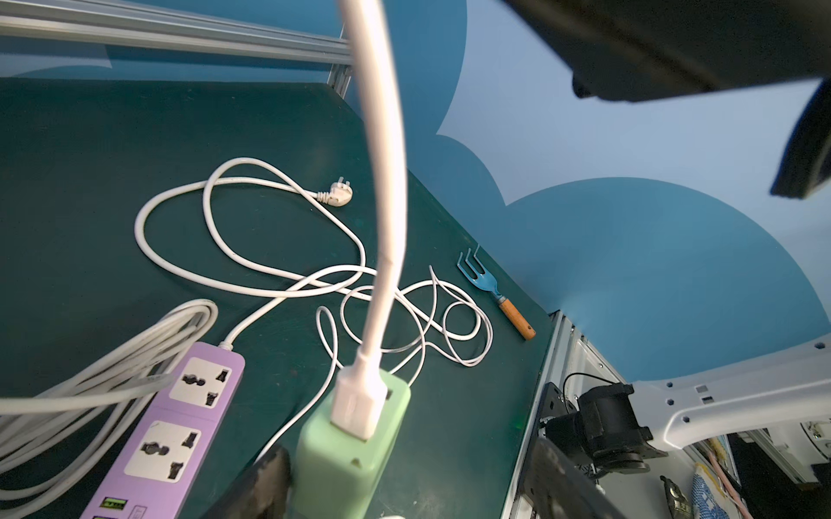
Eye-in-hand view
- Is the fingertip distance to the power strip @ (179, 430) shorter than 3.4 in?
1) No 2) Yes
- 1
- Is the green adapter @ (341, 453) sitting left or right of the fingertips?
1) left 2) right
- 1
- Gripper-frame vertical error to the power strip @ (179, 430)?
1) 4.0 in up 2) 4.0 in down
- 2
